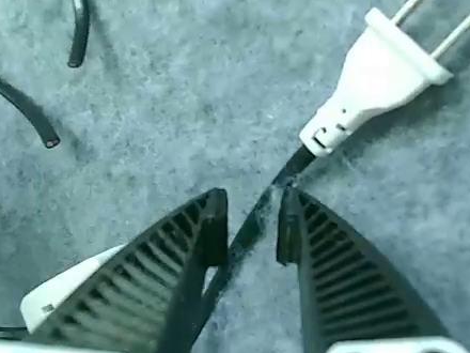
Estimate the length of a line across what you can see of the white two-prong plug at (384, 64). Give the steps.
Actual span ≈ 2.0 cm
Edges: (364, 31), (408, 102)
Span in the image = √((408 - 364)² + (102 - 31)²) = 84 px
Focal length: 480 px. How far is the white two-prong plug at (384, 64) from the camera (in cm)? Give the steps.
Distance from the camera = focal length × actual span / span in the image = 480 × 2.0 / 84 = 11.4 cm
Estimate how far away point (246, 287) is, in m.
0.15
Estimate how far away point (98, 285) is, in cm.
9.2
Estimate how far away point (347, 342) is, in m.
0.08
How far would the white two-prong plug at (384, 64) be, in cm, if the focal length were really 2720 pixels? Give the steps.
Distance from the camera = focal length × actual span / span in the image = 2720 × 2.0 / 84 = 64.8 cm
